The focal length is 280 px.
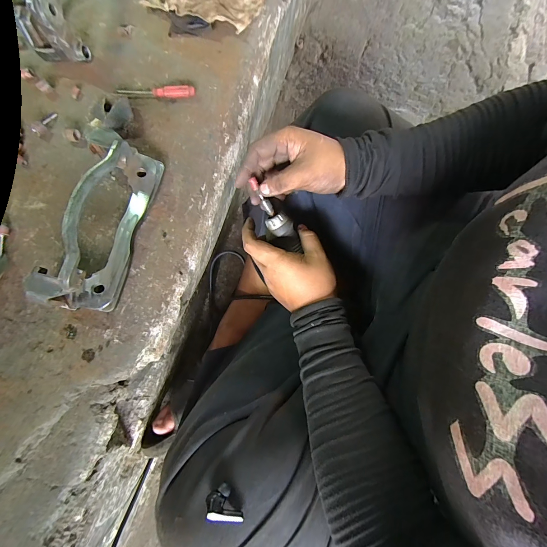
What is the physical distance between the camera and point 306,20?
0.675 metres

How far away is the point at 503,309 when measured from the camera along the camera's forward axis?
158mm

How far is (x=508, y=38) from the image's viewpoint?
0.655m

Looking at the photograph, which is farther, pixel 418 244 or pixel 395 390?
pixel 418 244

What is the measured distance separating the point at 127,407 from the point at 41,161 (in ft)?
1.125

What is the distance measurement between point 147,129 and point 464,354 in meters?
0.411

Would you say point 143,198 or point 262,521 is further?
point 143,198

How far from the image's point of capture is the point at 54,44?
0.350 metres

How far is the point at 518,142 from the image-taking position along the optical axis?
25.7 cm

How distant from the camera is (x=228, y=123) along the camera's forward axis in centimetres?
37.6

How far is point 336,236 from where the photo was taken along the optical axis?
14.90 inches

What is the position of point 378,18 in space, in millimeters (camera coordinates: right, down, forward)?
(259, -627, 691)

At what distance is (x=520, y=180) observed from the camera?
7.70 inches

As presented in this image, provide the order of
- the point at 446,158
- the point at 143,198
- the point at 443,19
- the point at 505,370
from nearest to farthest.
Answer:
the point at 505,370 < the point at 446,158 < the point at 143,198 < the point at 443,19

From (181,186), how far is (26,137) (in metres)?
0.215

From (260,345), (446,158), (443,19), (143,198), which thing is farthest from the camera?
(443,19)

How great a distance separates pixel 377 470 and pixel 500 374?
0.414ft

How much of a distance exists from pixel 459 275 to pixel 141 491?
0.565 m

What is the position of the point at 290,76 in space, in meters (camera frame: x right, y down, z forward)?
(0.040, -0.464, 0.660)

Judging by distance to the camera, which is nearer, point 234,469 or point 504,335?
point 504,335

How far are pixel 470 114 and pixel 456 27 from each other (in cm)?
63.7

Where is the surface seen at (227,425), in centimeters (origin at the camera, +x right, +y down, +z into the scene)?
(-4.7, 15.4, 28.4)

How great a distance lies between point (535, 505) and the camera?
0.115 meters
